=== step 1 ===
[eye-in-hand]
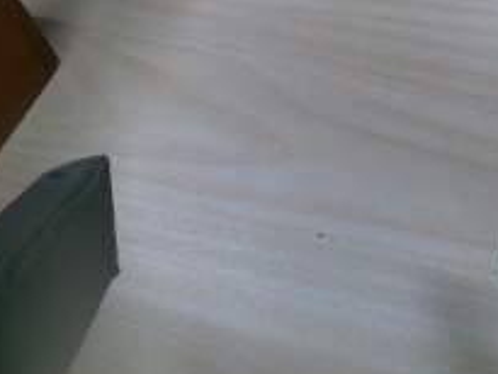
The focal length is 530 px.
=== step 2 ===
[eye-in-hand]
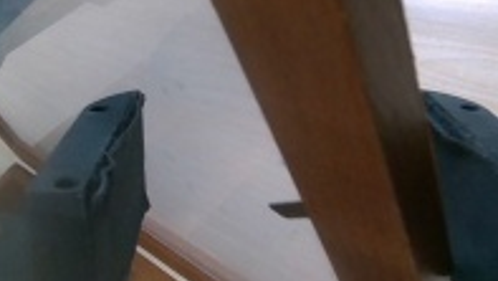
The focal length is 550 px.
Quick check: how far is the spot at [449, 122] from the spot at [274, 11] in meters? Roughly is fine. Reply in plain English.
I'd say 0.05 m.
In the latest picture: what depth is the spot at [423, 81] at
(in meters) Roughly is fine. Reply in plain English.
Approximately 0.29 m.
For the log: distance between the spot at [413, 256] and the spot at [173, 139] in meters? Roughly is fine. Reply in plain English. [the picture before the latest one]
Close to 0.08 m.
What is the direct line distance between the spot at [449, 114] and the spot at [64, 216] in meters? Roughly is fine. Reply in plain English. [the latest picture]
It's about 0.06 m.
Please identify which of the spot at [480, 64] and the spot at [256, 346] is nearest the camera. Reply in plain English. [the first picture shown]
That's the spot at [256, 346].
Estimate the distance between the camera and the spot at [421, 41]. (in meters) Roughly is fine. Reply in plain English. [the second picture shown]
Looks like 0.31 m.
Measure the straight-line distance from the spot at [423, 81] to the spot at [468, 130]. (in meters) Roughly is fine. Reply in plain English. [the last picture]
Best guess: 0.22 m.
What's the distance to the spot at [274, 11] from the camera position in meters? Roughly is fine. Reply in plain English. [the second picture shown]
I'd say 0.05 m.
